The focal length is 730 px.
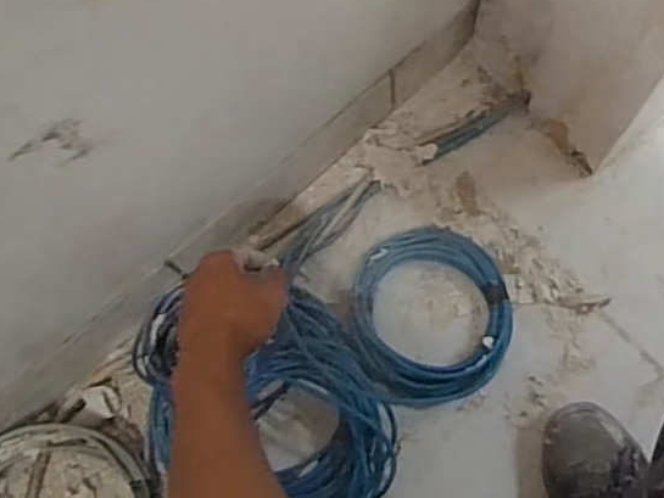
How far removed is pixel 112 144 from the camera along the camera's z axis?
1.694 ft

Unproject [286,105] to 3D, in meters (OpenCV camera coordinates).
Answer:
(-0.037, -0.127, 0.643)

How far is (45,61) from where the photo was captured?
1.357 feet

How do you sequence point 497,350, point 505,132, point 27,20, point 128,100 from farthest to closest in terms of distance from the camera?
point 505,132 > point 497,350 > point 128,100 > point 27,20

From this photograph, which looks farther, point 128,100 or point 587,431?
point 587,431

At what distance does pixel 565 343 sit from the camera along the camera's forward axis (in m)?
0.764

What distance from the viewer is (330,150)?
32.33 inches

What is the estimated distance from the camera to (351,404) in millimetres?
721

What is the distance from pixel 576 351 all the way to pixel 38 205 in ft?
1.771

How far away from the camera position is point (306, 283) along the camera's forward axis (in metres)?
0.797

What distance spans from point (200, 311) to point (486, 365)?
310mm

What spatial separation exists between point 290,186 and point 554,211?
0.988ft

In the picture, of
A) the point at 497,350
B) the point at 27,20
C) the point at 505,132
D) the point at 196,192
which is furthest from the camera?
the point at 505,132

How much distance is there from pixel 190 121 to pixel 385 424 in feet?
1.155

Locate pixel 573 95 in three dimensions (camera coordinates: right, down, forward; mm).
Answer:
(253, -160, 726)

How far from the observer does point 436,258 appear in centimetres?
79.0

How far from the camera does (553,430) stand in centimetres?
70.5

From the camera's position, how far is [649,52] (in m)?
0.587

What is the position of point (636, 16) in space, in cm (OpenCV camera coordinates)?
(25.5, -19.4, 57.1)

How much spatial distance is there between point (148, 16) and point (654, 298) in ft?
1.986

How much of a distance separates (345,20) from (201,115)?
0.478ft

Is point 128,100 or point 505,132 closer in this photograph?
point 128,100
